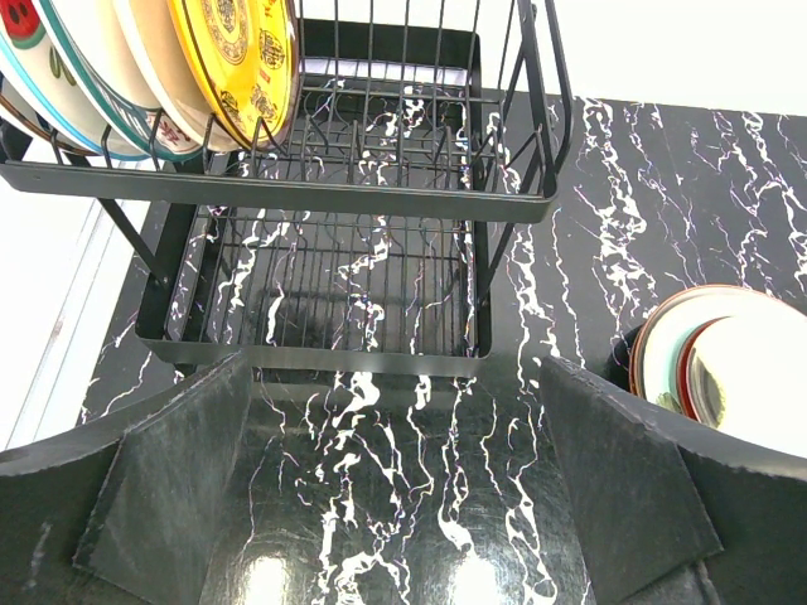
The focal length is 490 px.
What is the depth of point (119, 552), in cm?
7.9
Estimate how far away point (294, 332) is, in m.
0.457
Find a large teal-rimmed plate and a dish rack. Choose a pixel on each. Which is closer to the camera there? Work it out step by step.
Large teal-rimmed plate: at (133, 120), depth ≈ 22.2 cm
Dish rack: at (323, 248), depth ≈ 50.1 cm
Depths: 22.2 < 50.1
Answer: large teal-rimmed plate
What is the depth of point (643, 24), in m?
0.552
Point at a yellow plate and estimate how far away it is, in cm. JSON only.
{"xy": [240, 43], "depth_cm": 27.1}
